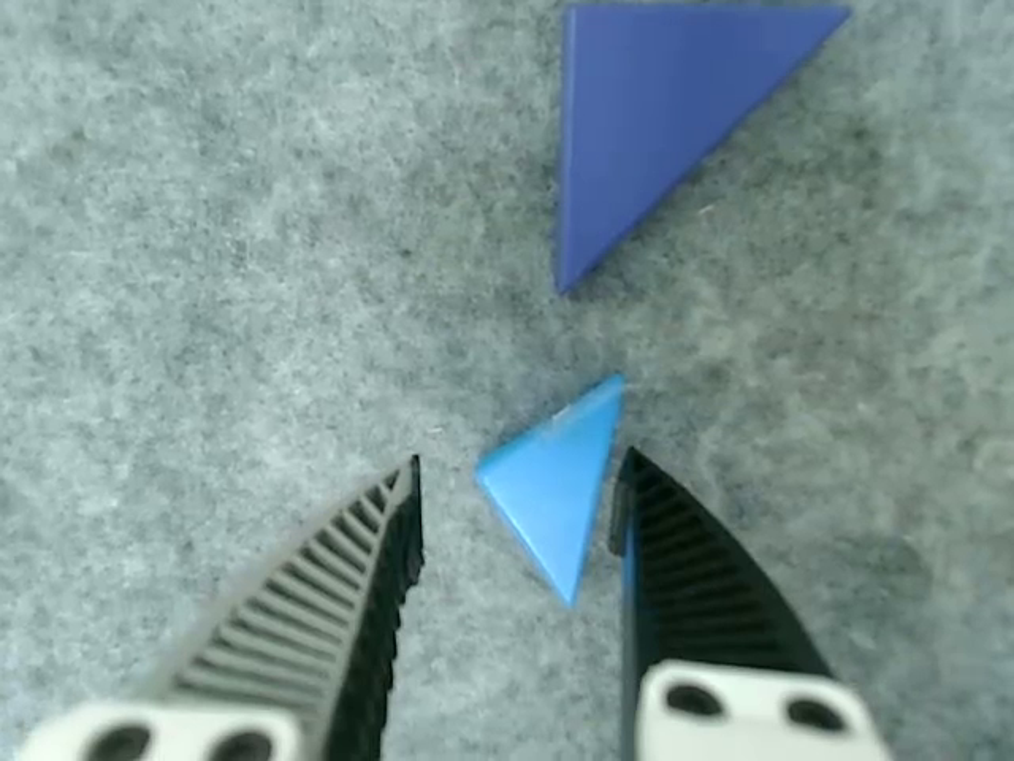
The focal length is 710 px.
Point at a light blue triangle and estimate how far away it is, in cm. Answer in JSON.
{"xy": [555, 485], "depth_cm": 14.0}
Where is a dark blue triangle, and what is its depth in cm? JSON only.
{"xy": [651, 111], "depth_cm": 12.4}
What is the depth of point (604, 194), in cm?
12.8
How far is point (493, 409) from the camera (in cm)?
14.5
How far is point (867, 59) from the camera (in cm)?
13.2
